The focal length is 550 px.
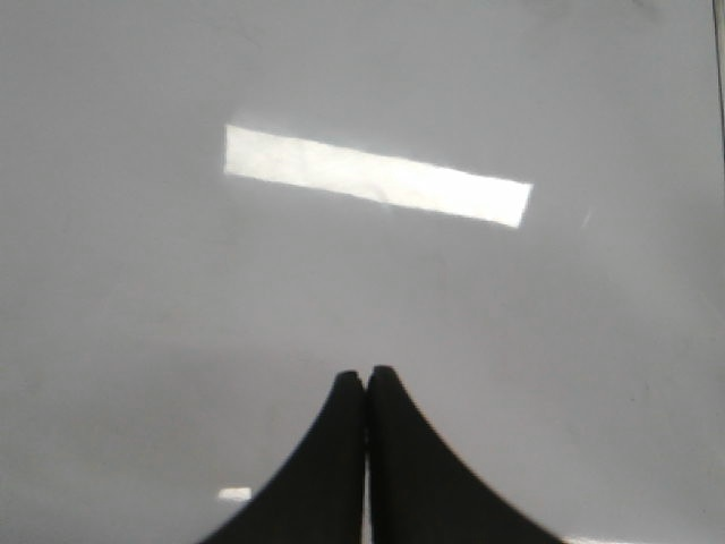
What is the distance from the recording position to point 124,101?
217mm

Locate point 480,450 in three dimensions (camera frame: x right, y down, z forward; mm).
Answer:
(40, 67, 197)

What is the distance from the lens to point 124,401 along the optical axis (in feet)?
0.602

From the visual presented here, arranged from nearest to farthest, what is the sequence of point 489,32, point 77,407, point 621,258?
point 77,407
point 621,258
point 489,32

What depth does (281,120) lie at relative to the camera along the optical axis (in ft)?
0.736

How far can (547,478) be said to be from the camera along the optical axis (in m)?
0.198

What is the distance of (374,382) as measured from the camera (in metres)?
0.105

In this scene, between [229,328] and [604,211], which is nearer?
[229,328]

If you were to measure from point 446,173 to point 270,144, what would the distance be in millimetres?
73

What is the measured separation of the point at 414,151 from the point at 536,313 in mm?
82

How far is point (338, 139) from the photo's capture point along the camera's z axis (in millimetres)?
226

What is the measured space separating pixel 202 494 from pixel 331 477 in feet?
0.409

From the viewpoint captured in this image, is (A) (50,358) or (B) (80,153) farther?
(B) (80,153)

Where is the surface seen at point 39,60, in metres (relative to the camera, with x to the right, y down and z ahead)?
(-0.128, -0.078, 0.218)

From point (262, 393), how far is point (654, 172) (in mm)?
192

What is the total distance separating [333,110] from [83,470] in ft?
0.521

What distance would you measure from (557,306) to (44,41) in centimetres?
22.8

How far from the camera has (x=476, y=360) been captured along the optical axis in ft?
0.678

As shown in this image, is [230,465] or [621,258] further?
[621,258]

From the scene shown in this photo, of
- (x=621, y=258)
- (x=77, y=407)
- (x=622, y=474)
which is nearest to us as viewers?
(x=77, y=407)

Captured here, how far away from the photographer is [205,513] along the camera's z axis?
0.586ft

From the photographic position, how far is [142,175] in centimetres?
20.8

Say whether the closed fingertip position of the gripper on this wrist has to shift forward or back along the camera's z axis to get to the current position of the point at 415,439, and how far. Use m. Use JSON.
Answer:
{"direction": "back", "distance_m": 0.033}

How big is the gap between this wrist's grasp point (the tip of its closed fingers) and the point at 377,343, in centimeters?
8.6

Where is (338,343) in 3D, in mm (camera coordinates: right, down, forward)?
(-10, 30, 200)

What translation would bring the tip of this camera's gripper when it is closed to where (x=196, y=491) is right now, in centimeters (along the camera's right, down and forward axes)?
(-5.6, 4.3, 6.3)

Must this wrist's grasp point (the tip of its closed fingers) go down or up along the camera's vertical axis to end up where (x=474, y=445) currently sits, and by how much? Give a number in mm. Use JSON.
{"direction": "down", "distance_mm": 34}
